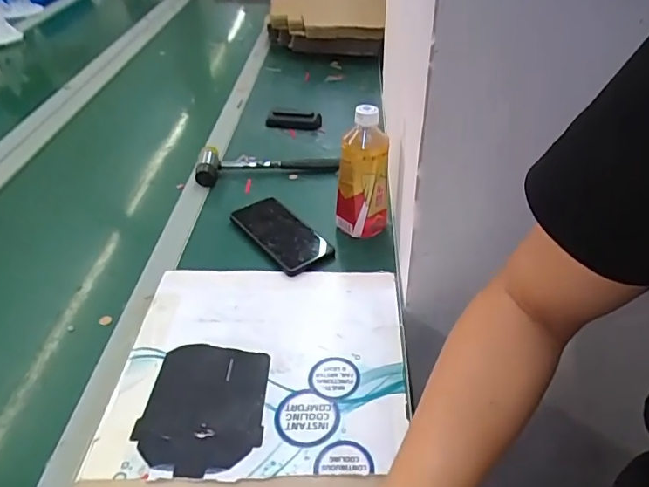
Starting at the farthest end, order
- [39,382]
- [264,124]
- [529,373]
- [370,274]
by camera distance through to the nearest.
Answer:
[264,124]
[370,274]
[39,382]
[529,373]

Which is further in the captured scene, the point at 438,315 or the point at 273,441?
the point at 438,315

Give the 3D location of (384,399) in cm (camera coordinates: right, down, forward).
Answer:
(6.3, 16.3, 52.7)

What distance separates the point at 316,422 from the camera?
1.674 feet

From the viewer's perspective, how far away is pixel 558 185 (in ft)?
1.02

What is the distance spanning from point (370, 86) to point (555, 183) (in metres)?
0.99

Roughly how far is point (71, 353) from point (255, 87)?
0.78m

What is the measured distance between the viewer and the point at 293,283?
0.67 metres

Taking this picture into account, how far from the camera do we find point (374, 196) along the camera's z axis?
2.282 ft

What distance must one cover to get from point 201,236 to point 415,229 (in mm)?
335

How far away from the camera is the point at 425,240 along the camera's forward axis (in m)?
0.56

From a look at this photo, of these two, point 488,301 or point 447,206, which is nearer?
point 488,301

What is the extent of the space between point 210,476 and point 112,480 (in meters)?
0.09

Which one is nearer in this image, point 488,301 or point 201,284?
point 488,301

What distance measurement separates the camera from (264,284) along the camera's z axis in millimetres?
671

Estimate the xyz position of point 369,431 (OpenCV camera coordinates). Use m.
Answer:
(0.045, 0.187, 0.503)

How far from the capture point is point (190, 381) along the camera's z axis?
55.5 cm

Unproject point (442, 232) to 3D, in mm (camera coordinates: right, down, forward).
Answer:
(131, -12, 553)

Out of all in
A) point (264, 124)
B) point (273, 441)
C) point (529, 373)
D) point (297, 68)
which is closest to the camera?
point (529, 373)

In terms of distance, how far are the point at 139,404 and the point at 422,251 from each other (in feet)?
1.11

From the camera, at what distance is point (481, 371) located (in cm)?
34.6

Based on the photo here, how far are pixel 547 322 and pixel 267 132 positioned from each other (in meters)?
0.72

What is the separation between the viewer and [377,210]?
0.71 m
